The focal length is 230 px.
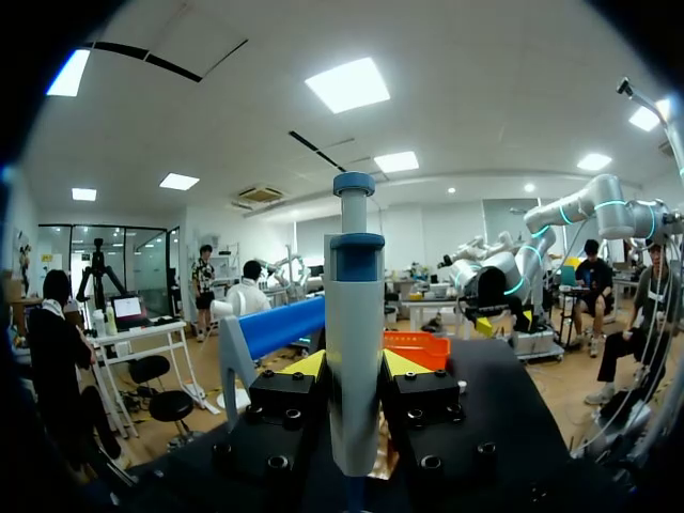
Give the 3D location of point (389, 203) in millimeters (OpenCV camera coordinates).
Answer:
(889, -1544, 5280)

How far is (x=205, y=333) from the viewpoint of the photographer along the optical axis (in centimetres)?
320.6

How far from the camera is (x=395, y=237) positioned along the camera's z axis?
5510 mm

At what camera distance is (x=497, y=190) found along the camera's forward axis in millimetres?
3961

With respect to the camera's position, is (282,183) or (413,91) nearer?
(413,91)

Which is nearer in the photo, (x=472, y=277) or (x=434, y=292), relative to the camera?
(x=472, y=277)

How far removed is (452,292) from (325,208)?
4065mm

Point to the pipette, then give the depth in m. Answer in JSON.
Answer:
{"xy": [355, 341], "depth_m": 0.077}

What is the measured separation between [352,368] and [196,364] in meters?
2.984

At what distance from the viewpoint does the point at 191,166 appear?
7.772 ft

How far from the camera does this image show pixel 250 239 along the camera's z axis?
5.289 meters

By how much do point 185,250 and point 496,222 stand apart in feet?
22.799

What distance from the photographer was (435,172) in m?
3.581

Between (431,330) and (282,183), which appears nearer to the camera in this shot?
(431,330)

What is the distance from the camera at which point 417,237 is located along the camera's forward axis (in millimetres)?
5289

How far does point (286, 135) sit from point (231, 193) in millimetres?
2196

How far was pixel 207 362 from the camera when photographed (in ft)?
7.231

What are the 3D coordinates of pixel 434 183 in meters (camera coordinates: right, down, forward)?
(1.528, -1.577, 3.849)
